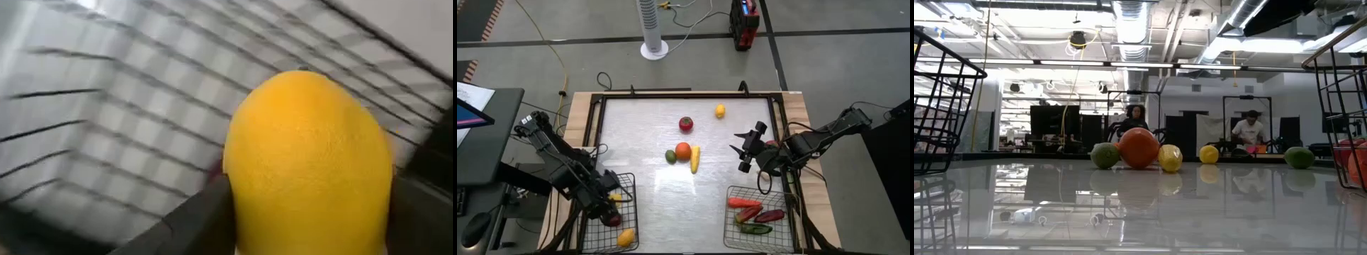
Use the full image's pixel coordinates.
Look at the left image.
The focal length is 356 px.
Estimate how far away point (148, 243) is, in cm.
6.6
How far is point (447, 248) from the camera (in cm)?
7.0
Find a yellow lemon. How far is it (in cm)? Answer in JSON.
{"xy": [306, 183], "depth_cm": 8.3}
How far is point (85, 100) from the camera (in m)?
0.259
